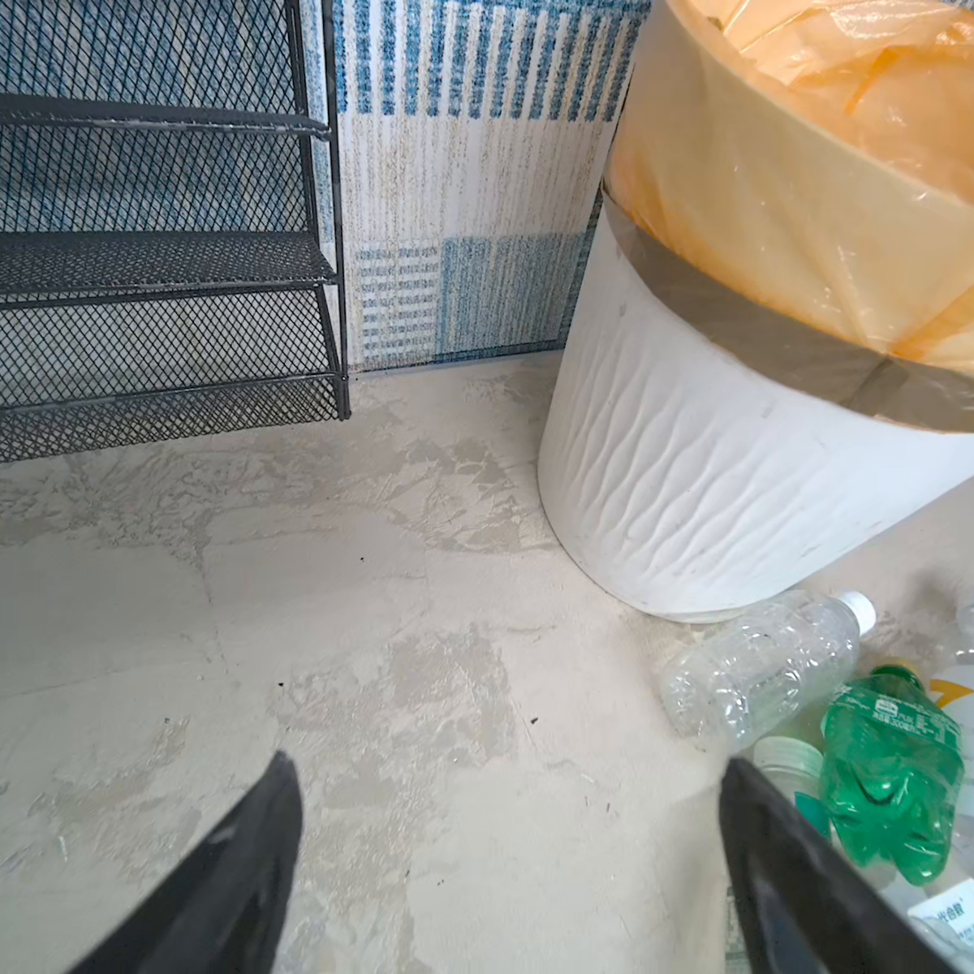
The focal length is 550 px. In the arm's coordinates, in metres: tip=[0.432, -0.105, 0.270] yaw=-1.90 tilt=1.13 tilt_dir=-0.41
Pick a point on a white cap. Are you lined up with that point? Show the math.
White cap: at (861, 606)
Where the gripper would land, going straight down: (423, 879)
Offset right in the image ≈ 0.290 m
Offset up in the image ≈ 0.144 m
Image right, in the arm's axes = (cos(yaw), sin(yaw)) = (cos(-1.90), sin(-1.90)) = (-0.323, -0.946)
Image up, in the arm's axes = (-sin(yaw), cos(yaw)) = (0.946, -0.323)
Move = offset right · image right + offset up · image up = 0.290 · (-0.323, -0.946) + 0.144 · (0.946, -0.323) = (0.043, -0.321) m
Goal = tip + move = (0.432, -0.105) + (0.043, -0.321) = (0.475, -0.426) m
Length of the move = √(0.043² + (-0.321)²) = 0.324 m
Lined up (within 0.02 m)? 0.324 ≥ 0.02, so no
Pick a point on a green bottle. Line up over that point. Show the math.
Green bottle: at (894, 752)
Where the gripper would land, going straight down: (423, 879)
Offset right in the image ≈ 0.249 m
Offset up in the image ≈ 0.049 m
Image right, in the arm's axes = (cos(yaw), sin(yaw)) = (cos(-1.90), sin(-1.90)) = (-0.323, -0.946)
Image up, in the arm's axes = (-sin(yaw), cos(yaw)) = (0.946, -0.323)
Move = offset right · image right + offset up · image up = 0.249 · (-0.323, -0.946) + 0.049 · (0.946, -0.323) = (-0.034, -0.251) m
Goal = tip + move = (0.432, -0.105) + (-0.034, -0.251) = (0.398, -0.356) m
Length of the move = √((-0.034)² + (-0.251)²) = 0.253 m
Already lined up (within 0.02 m)? 0.253 ≥ 0.02, so no
